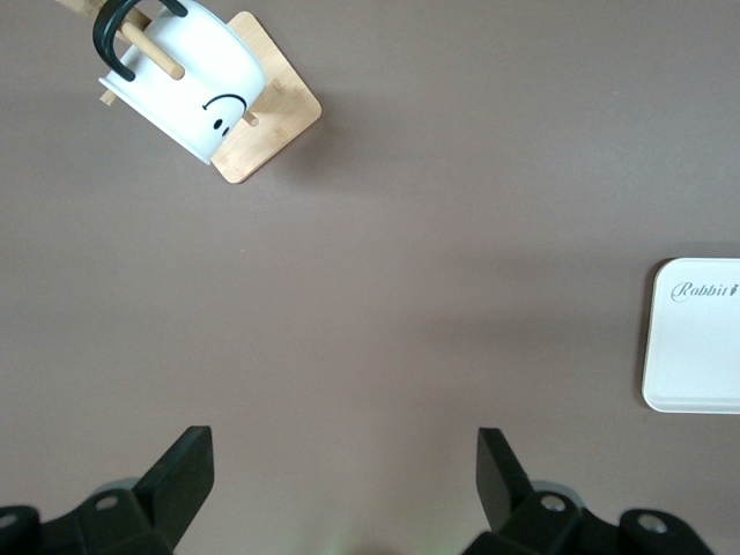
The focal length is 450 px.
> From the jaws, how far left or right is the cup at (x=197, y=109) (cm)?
left: 11.8 centimetres
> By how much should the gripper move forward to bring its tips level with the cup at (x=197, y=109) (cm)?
17.5 centimetres
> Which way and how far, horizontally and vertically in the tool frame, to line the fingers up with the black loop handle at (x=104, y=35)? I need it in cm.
left: 15.9 centimetres, up: 20.7 centimetres
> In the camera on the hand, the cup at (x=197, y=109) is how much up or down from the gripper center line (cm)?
up: 17.3 centimetres
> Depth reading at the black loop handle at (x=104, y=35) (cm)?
27.9 centimetres
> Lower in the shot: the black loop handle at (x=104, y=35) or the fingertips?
the fingertips
